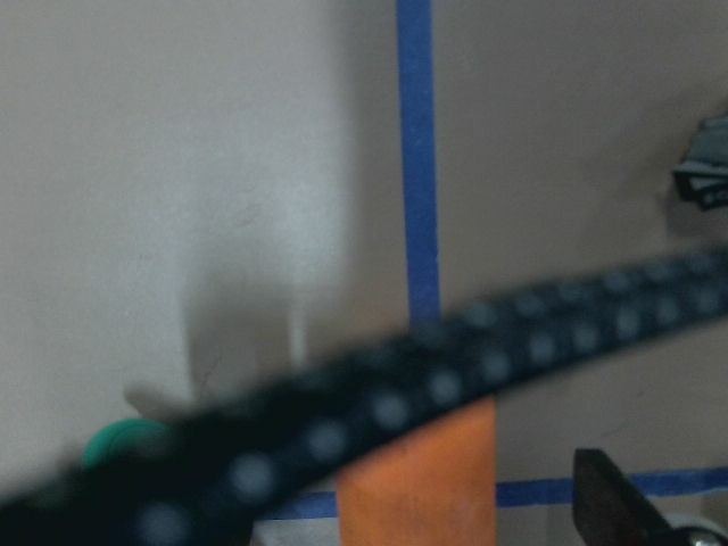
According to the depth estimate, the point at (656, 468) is 7 in from the camera.
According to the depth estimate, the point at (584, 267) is 7 in from the camera.
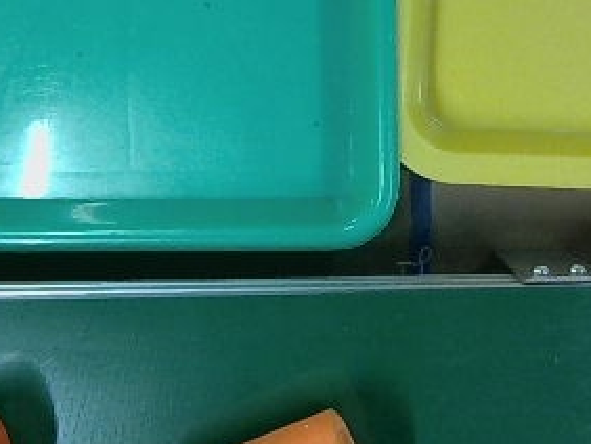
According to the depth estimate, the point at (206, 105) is 18 in from the camera.
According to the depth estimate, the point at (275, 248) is 17 in from the camera.
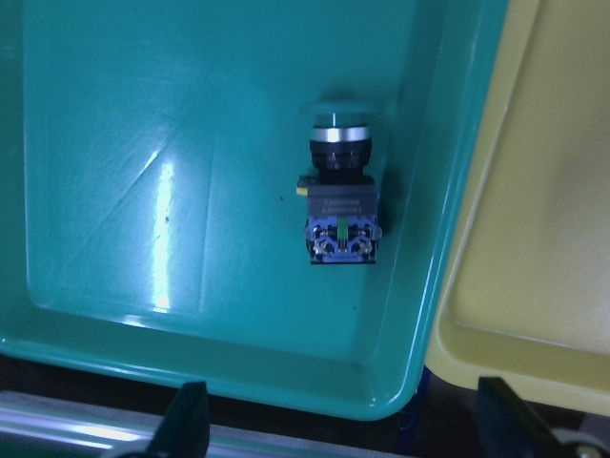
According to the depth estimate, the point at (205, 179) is 9 in from the camera.
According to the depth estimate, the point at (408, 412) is 11 in from the camera.
